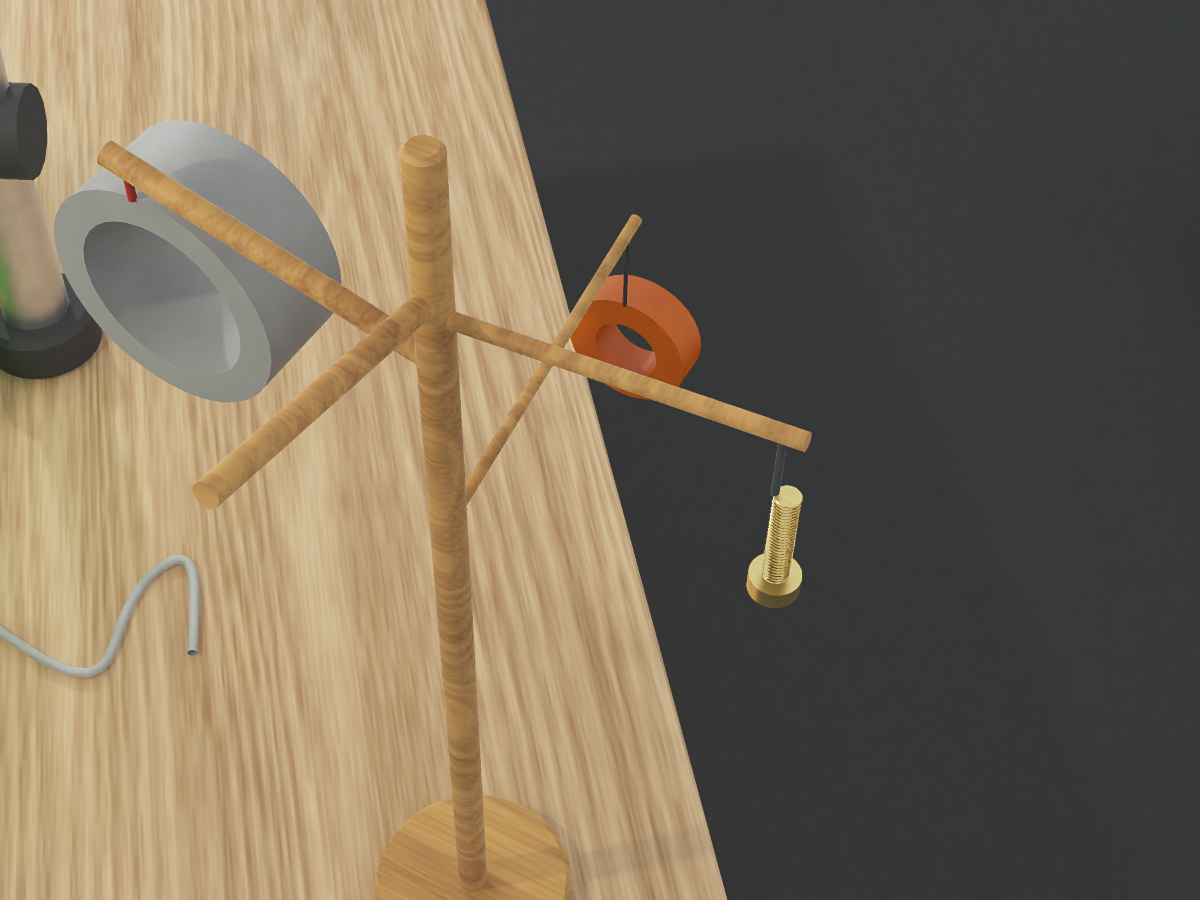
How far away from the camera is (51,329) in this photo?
1158 mm

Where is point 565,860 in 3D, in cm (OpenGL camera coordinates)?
(-1.9, -22.1, -94.0)

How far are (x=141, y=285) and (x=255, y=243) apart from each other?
0.391 feet

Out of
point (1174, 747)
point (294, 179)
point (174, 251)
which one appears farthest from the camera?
point (1174, 747)

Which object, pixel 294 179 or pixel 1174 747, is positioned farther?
pixel 1174 747

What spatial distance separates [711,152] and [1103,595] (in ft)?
2.914

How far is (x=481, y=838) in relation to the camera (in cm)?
88.7

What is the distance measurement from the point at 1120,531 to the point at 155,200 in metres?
1.651

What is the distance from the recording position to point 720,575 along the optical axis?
2.032m

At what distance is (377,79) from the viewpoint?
139.5cm

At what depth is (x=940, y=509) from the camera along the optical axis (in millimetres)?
2104

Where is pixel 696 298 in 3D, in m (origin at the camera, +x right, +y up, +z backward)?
(0.129, 0.202, -2.330)

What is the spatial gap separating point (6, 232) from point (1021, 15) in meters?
2.042

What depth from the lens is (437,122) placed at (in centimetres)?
136.2

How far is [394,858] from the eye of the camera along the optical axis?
937 mm

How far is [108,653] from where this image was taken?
3.371 ft

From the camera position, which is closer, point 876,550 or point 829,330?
point 876,550
